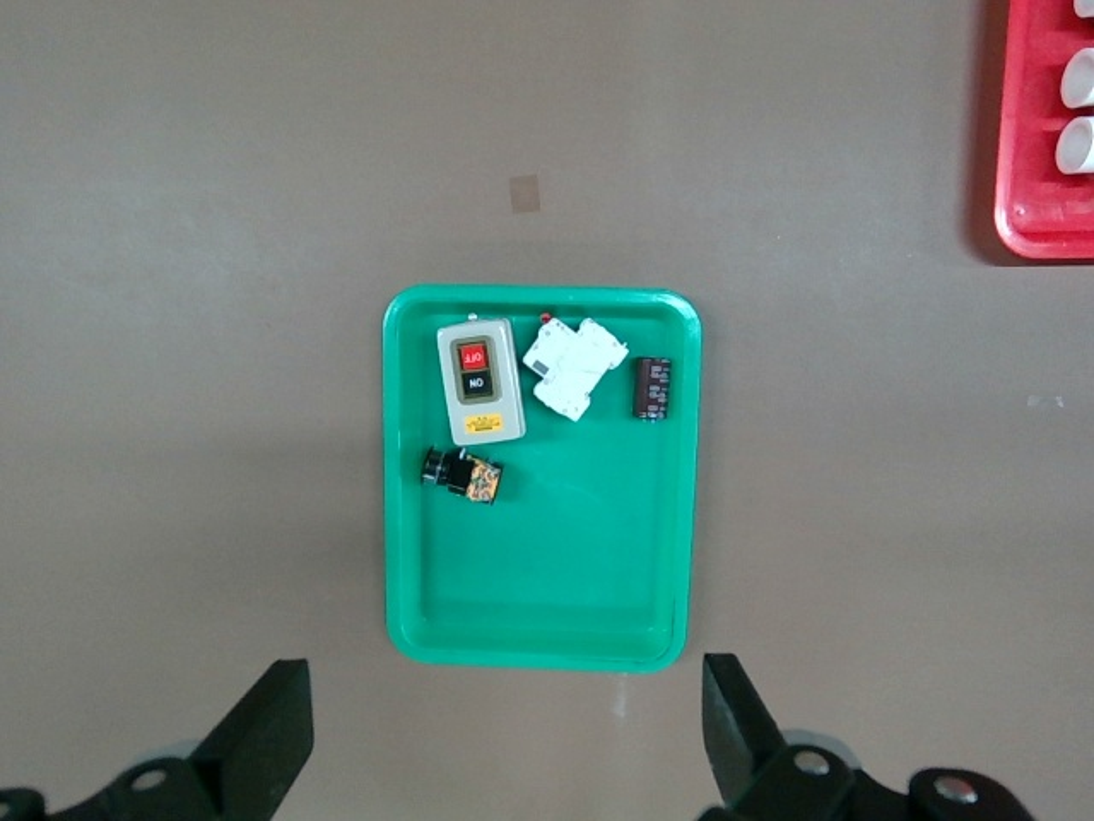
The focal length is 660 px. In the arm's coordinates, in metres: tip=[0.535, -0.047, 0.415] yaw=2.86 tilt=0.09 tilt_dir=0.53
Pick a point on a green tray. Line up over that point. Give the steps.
Green tray: at (564, 573)
Spot straight below the gripper: (569, 421)
Gap right in the image ≈ -0.007 m
Gap up in the image ≈ -0.145 m
Image right, in the arm's axes = (cos(yaw), sin(yaw)) = (cos(2.86), sin(2.86)) = (-0.961, 0.278)
Image up, in the arm's axes = (-sin(yaw), cos(yaw)) = (-0.278, -0.961)
Move = gap right × image right + gap up × image up = -0.007 × (-0.961, 0.278) + (-0.145) × (-0.278, -0.961) = (0.047, 0.137) m
Target = tip + move = (0.535, -0.047) + (0.047, 0.137) = (0.582, 0.090) m
Distance to move = √(0.047² + 0.137²) = 0.145 m
Lined up before moving (within 0.02 m)? 0.145 ≥ 0.02, so no
